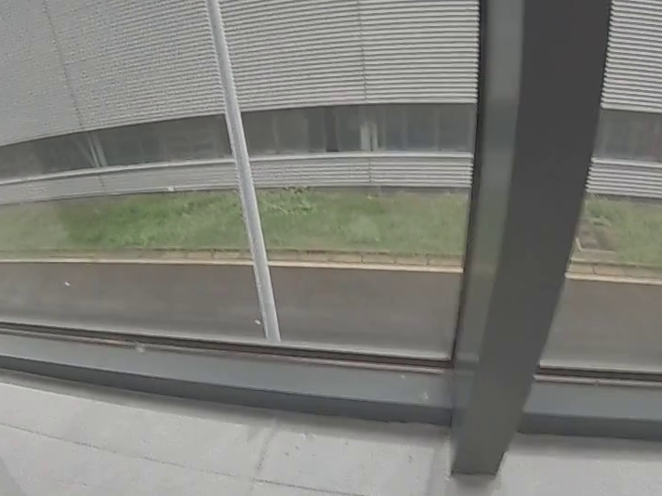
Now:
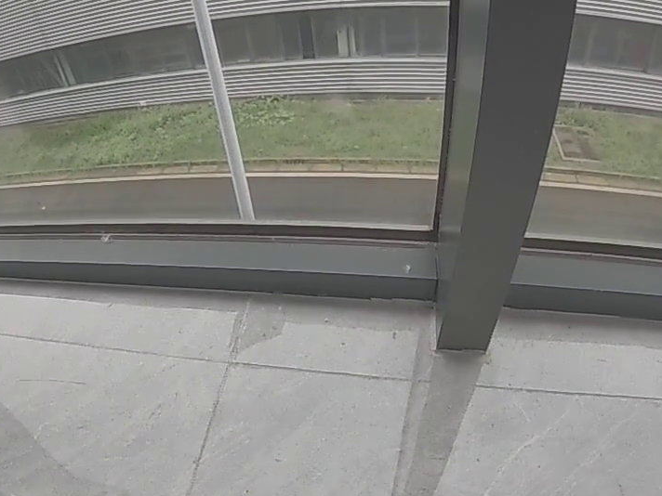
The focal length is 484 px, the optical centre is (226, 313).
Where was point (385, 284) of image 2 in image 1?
[403, 409]
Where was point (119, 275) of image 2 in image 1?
[151, 385]
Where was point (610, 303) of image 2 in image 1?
[616, 427]
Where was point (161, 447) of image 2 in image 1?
out of view
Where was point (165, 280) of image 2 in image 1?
[194, 393]
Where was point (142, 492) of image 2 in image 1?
out of view
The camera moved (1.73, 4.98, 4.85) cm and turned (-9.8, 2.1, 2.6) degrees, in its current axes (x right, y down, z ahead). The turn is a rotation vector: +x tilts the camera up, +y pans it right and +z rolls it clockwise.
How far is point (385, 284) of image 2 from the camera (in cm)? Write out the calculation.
Same point in image 1: (403, 409)
Lens distortion: too large to triangulate
Depth ≈ 62.5 cm
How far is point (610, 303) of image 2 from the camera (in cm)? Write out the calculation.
Same point in image 1: (616, 427)
Lens distortion: too large to triangulate
Depth ≈ 52.4 cm
